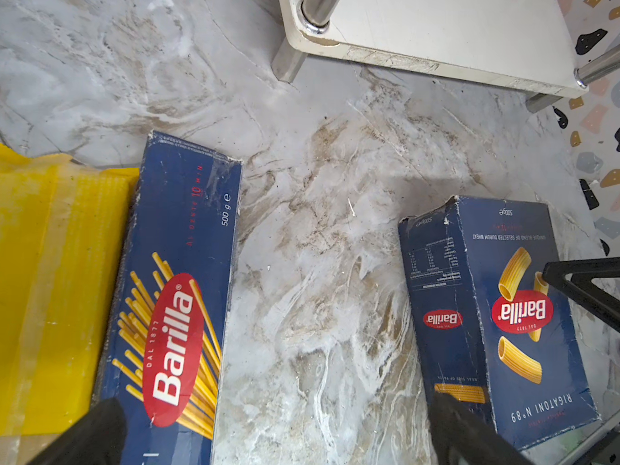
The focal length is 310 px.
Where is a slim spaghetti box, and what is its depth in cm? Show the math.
Pixel: (160, 362)
Opposite edges: (111, 313), (224, 326)
Span in the image = √((224 − 111)² + (326 − 313)²) = 114 px
Physical span ≈ 6.9 cm
Depth = focal length × physical span / span in the image = 310 × 6.9 / 114 = 18.8 cm
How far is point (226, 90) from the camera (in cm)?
28.4
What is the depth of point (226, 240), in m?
0.217
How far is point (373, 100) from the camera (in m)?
0.358
